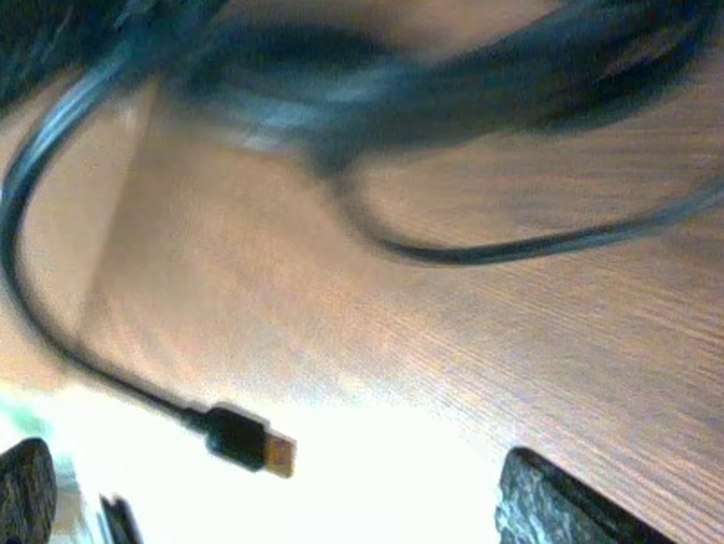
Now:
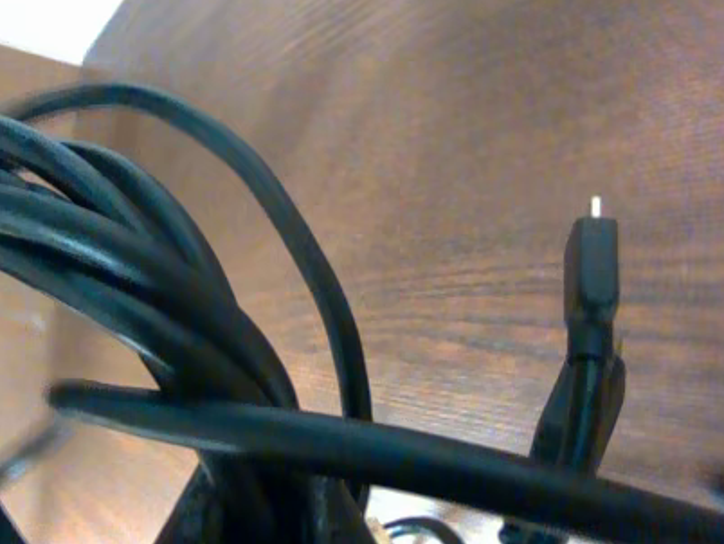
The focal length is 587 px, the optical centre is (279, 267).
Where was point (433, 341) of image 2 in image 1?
out of view
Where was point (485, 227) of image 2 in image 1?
out of view
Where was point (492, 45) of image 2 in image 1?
out of view
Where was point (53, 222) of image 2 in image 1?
moved
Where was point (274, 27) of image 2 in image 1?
out of view
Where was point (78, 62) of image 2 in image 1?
out of view
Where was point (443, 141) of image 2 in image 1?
out of view
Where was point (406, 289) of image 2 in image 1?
out of view
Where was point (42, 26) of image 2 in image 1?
out of view
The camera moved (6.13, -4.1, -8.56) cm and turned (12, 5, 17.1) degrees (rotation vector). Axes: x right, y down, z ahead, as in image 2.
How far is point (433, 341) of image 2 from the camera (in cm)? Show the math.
Match in image 1: out of view, so can't triangulate
Estimated depth ≈ 24.5 cm
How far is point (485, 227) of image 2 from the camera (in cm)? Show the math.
Match in image 1: out of view, so can't triangulate
Estimated depth ≈ 22.9 cm
